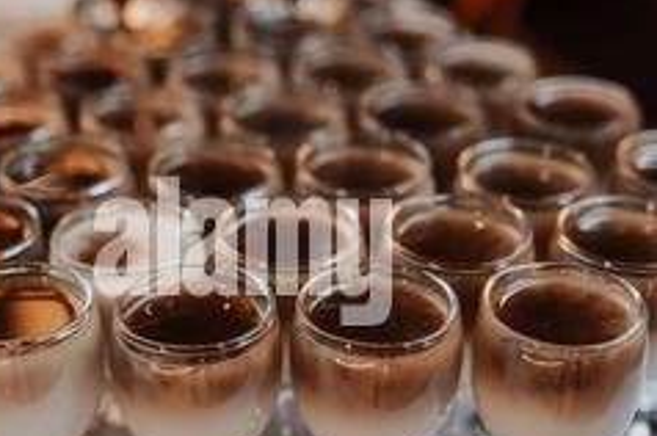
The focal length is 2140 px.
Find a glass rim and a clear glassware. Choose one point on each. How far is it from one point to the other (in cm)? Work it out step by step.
Glass rim: at (194, 349), depth ≈ 57.9 cm
Clear glassware: at (200, 431), depth ≈ 59.0 cm
Offset in the image plane ≈ 2.3 cm
Depth offset = 59.0 - 57.9 = 1.1 cm
Straight-line distance = √(offset in the image plane² + depth offset²) = √(2.3² + 1.1²) = 2.5 cm
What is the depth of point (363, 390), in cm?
58.4
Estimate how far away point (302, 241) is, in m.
0.670
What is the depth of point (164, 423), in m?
0.590
